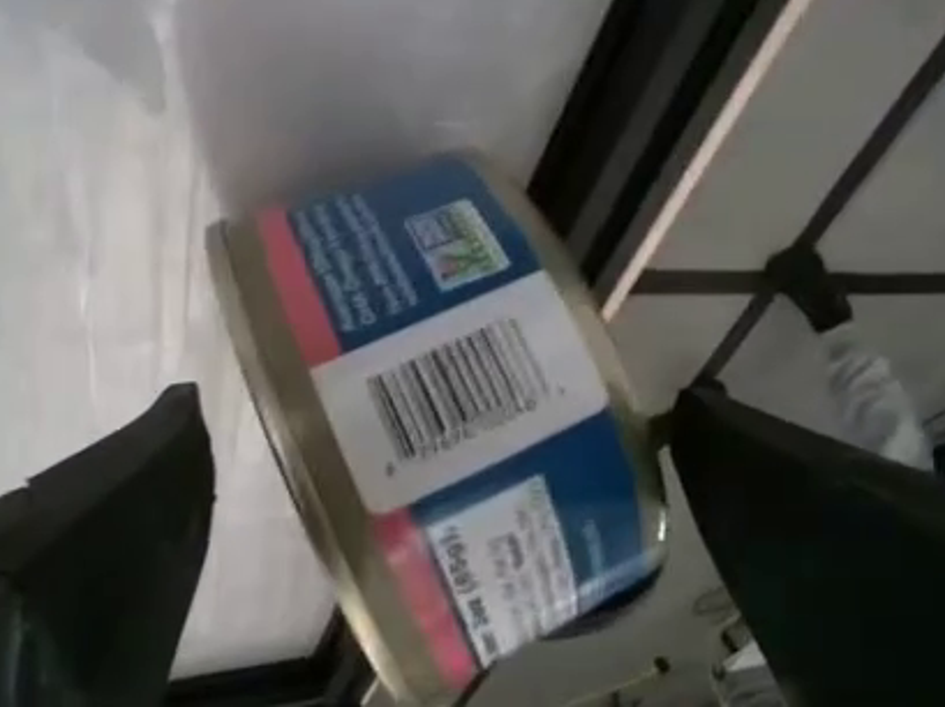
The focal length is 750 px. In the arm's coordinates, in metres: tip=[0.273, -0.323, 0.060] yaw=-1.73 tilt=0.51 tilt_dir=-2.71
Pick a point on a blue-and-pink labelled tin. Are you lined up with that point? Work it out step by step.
Blue-and-pink labelled tin: at (426, 419)
Where the gripper would land: (459, 421)
Gap right in the picture ≈ -0.007 m
Gap up in the picture ≈ 0.011 m
Picture right, in the arm's axes = (cos(yaw), sin(yaw)) = (cos(-1.73), sin(-1.73)) = (-0.159, -0.987)
Picture up, in the arm's axes = (-sin(yaw), cos(yaw)) = (0.987, -0.159)
Move = gap right × picture right + gap up × picture up = -0.007 × (-0.159, -0.987) + 0.011 × (0.987, -0.159) = (0.012, 0.005) m
Goal = tip + move = (0.273, -0.323) + (0.012, 0.005) = (0.285, -0.318) m
Length of the move = √(0.012² + 0.005²) = 0.013 m
Lined up (within 0.02 m)? 0.013 < 0.02, so yes
